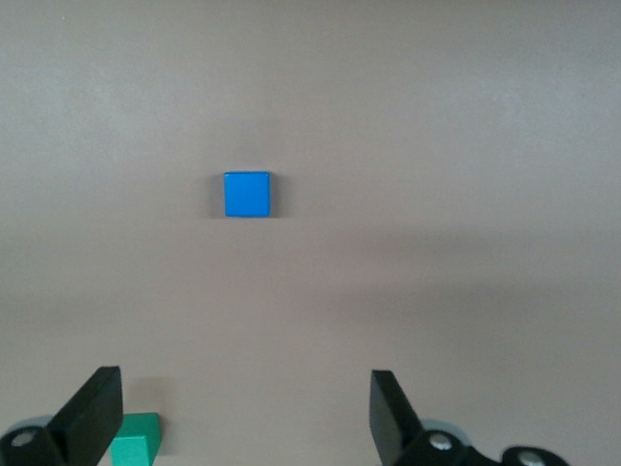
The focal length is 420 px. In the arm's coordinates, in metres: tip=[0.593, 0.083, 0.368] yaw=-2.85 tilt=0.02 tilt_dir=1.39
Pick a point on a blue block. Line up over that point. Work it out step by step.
Blue block: pixel (247, 188)
Spot straight below the gripper: (269, 233)
Offset right in the picture ≈ -0.023 m
Offset up in the picture ≈ 0.059 m
Picture right, in the arm's axes = (cos(yaw), sin(yaw)) = (cos(-2.85), sin(-2.85)) = (-0.958, -0.287)
Picture up, in the arm's axes = (-sin(yaw), cos(yaw)) = (0.287, -0.958)
Move = offset right * picture right + offset up * picture up = -0.023 * (-0.958, -0.287) + 0.059 * (0.287, -0.958) = (0.039, -0.050) m
New position = tip + move = (0.593, 0.083) + (0.039, -0.050) = (0.632, 0.033) m
Length of the move = sqrt(0.039^2 + (-0.050)^2) = 0.063 m
Lined up to begin with (within 0.02 m)? 0.063 >= 0.02, so no
